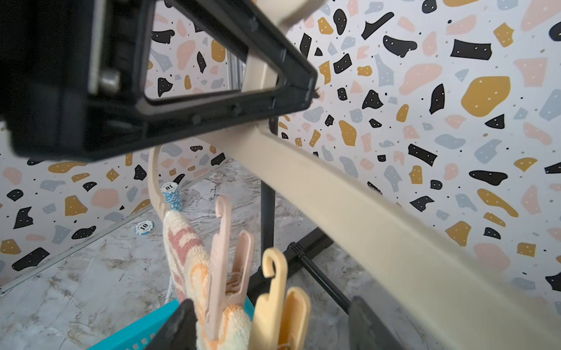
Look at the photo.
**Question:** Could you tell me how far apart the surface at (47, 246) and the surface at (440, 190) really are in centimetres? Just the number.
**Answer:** 84.9

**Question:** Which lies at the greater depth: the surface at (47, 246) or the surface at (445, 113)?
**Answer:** surface at (47, 246)

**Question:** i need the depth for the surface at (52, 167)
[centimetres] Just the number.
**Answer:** 51.2

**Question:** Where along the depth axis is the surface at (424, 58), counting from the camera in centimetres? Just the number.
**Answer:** 45.2

